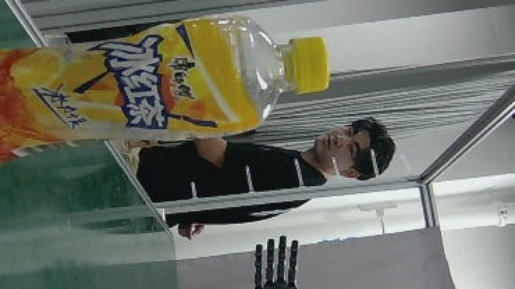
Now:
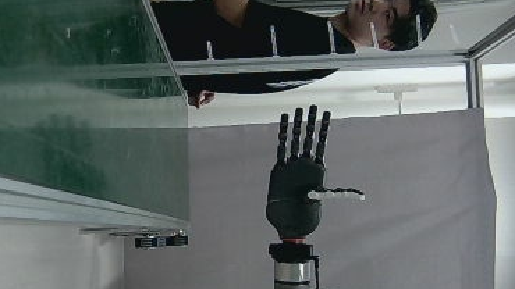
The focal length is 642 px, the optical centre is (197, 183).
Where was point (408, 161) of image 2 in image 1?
[378, 278]
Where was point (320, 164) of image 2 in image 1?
[293, 287]
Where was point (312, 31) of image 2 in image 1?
[285, 165]
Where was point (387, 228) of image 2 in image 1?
out of view
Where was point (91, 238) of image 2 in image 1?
out of view
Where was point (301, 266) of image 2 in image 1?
out of view
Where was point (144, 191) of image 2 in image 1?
out of view
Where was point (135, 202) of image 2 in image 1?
out of view
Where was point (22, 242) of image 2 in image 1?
out of view
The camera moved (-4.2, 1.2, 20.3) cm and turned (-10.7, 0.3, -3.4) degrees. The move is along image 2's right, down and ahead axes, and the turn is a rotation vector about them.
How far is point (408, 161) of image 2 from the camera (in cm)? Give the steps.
In image 1: (378, 278)
Lens distortion: small
With the camera's turn undone = (378, 278) rotated by (10.7, -0.3, 3.4) degrees = (370, 168)
Shift in x = 370 - 408 = -38 px
Pixels from centre = 370 - 197 = 173 px
Depth = (focal length * move right - pixels from centre * move ahead) / shift = (642 * (-4.2) - 173 * 20.3) / (-38) = (-2696.4 - 3511.9) / (-38) = -6208.3 / (-38) = 163.4 cm
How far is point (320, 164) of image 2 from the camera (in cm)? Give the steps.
In image 1: (293, 287)
Lens distortion: small
With the camera's turn undone = (293, 287) rotated by (10.7, -0.3, 3.4) degrees = (286, 172)
Shift in x = 286 - 320 = -34 px
Pixels from centre = 286 - 197 = 89 px
Depth = (focal length * move right - pixels from centre * move ahead) / shift = (642 * (-4.2) - 89 * 20.3) / (-34) = (-2696.4 - 1806.7) / (-34) = -4503.1 / (-34) = 132.4 cm
